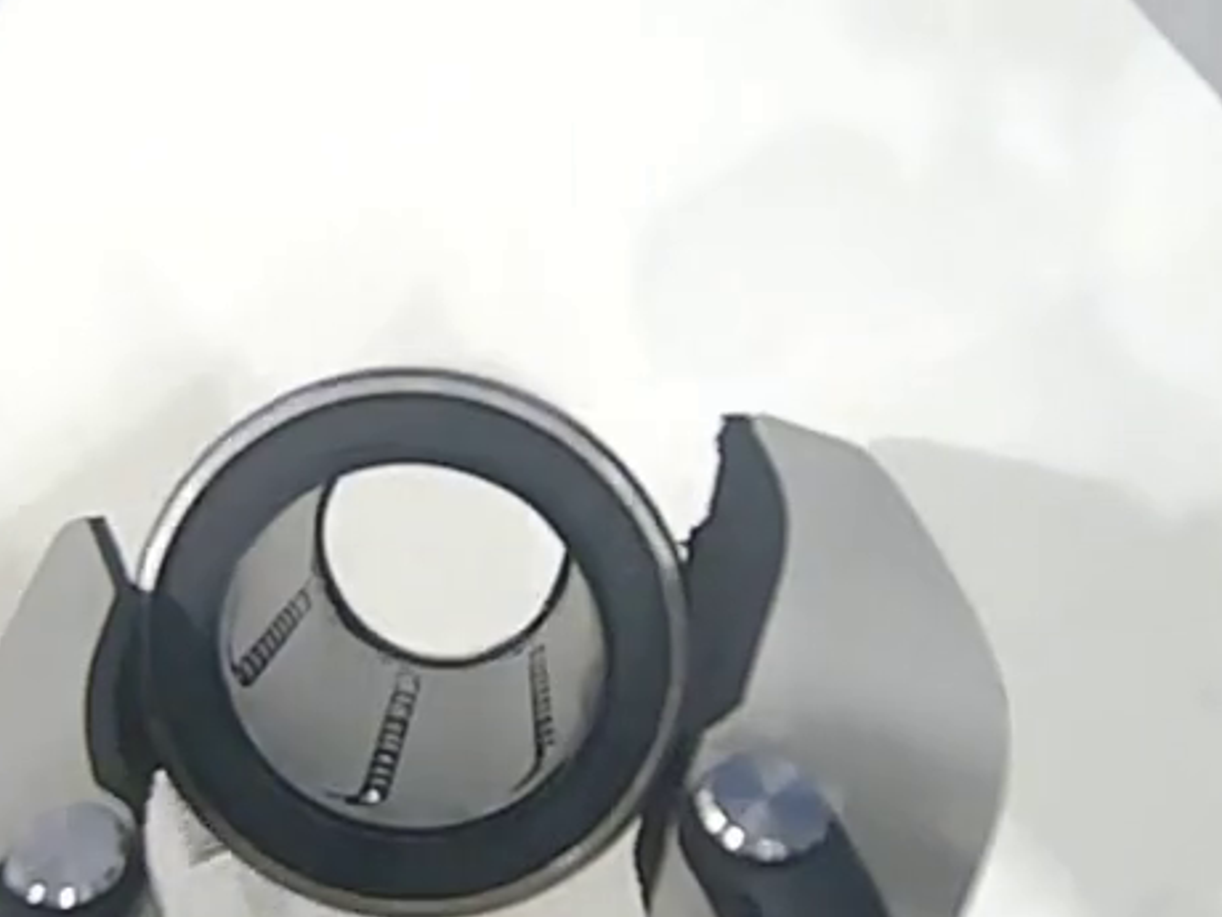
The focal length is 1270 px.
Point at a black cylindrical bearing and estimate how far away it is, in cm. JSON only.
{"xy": [362, 769], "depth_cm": 11.9}
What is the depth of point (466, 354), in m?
0.368
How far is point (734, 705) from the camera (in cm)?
9.2
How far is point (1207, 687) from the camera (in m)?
0.271
